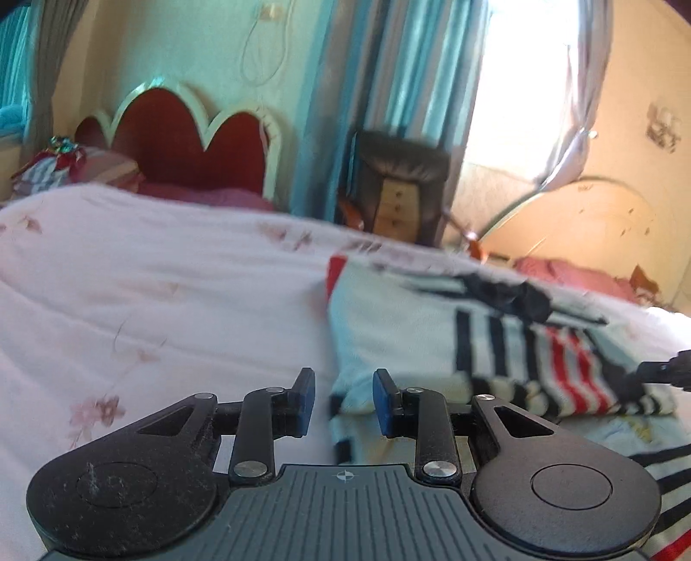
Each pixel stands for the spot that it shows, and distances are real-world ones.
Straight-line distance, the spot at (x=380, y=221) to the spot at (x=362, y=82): 0.66 m.
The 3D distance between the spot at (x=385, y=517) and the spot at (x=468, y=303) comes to 0.34 m.
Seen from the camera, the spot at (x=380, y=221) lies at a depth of 1.35 m.
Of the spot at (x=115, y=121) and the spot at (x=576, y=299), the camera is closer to the spot at (x=576, y=299).
